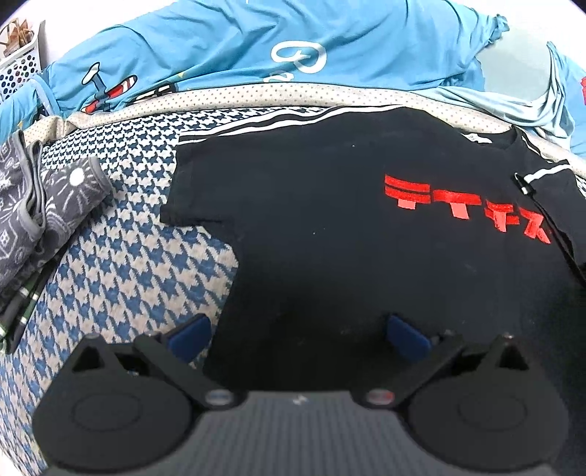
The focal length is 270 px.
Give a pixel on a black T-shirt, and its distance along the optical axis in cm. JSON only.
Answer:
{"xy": [330, 227], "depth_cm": 19.0}

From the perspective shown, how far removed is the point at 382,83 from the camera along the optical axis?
0.948 feet

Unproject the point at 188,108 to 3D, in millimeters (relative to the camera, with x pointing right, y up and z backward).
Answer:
(-160, 207, -331)

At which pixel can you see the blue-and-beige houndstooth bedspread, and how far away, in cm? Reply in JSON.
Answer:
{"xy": [121, 256], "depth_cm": 19.9}

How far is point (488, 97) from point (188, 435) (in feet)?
1.39

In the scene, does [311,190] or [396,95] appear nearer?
[311,190]

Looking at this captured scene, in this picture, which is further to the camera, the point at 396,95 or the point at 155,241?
the point at 396,95

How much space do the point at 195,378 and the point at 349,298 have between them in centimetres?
11.3

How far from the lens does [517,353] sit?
0.222 feet

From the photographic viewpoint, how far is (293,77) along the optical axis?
0.30m

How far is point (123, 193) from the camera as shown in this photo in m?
0.24

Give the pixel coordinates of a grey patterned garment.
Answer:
(44, 198)

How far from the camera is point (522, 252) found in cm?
17.1

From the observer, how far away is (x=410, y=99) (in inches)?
11.02

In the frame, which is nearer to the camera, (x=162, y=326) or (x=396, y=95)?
(x=162, y=326)

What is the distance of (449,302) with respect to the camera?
0.509 feet

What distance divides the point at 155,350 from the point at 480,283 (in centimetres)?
19.5

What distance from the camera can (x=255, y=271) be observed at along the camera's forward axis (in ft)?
0.58

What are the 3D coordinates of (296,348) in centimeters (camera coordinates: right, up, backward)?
(-0.2, -5.4, -14.9)

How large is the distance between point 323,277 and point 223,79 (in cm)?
32.1

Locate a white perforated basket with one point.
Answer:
(18,66)
